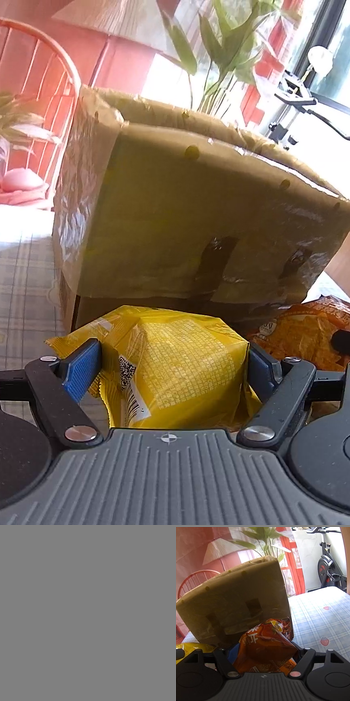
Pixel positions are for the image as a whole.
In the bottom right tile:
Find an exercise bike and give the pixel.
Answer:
(328, 568)

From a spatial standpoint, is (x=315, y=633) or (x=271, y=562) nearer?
(x=271, y=562)

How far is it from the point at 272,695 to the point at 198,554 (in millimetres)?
702

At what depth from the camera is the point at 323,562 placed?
1.069 metres

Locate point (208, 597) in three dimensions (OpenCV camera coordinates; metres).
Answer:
(-0.119, -0.036, 0.210)

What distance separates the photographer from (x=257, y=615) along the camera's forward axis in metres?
0.237

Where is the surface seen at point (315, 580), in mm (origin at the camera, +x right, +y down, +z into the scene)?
(834, -532, 1486)

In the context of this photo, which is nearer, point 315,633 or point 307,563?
point 315,633

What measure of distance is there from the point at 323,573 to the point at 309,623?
1238 millimetres

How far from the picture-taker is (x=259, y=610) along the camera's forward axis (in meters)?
0.232

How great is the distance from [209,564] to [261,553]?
1.028ft

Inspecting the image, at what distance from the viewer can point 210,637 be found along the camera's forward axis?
0.908 feet

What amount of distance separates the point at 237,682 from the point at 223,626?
0.222 meters

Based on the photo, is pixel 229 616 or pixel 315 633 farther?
pixel 315 633

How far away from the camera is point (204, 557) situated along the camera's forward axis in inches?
19.34

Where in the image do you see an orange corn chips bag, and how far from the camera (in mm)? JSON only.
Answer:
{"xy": [266, 646], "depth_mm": 110}

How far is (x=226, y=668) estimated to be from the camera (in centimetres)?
6.0

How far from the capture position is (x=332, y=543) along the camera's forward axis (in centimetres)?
85.8

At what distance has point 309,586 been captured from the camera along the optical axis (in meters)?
1.563

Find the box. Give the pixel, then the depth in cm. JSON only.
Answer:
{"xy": [230, 602], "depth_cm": 21.9}
